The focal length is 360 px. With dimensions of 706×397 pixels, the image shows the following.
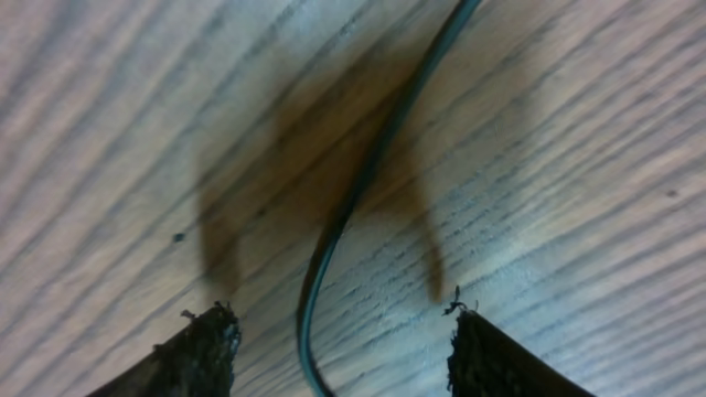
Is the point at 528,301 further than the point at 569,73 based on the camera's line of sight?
Yes

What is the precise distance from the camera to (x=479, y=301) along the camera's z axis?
0.107 metres

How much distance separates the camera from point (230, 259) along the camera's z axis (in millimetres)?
104

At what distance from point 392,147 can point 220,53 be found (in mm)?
48

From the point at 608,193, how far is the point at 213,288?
0.376 feet

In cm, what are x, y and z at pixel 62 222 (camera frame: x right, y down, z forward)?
(-8.3, 0.7, 10.2)

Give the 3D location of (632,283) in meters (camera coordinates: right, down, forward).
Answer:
(0.083, 0.026, 0.104)

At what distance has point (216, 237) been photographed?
0.102 m

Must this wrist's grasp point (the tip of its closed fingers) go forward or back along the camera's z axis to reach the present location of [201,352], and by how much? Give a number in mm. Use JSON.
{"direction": "back", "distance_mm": 24}

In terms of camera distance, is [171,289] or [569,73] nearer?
[569,73]

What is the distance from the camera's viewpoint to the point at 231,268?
105 millimetres

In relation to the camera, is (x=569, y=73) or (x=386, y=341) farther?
(x=386, y=341)

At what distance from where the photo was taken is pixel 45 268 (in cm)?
10.7

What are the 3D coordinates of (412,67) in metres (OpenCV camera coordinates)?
(0.015, -0.031, 0.087)

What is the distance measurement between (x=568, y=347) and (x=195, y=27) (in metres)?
0.140

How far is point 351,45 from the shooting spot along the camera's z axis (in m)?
0.086

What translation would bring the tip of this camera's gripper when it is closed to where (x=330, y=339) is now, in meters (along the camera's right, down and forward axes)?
(-0.006, 0.010, 0.017)

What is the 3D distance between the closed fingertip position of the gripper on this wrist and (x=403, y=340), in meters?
0.026

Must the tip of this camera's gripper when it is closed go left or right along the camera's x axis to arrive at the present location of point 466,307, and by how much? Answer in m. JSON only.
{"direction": "right", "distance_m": 0.035}

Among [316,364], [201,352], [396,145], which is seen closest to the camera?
[201,352]

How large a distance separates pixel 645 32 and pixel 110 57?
0.129 meters

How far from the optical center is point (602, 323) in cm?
10.8

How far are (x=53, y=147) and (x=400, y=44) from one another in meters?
0.095

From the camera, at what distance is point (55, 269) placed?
4.20 inches

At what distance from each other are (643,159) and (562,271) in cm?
3.7

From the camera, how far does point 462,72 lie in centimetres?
8.7

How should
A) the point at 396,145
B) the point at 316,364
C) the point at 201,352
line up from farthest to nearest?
the point at 316,364 > the point at 396,145 > the point at 201,352
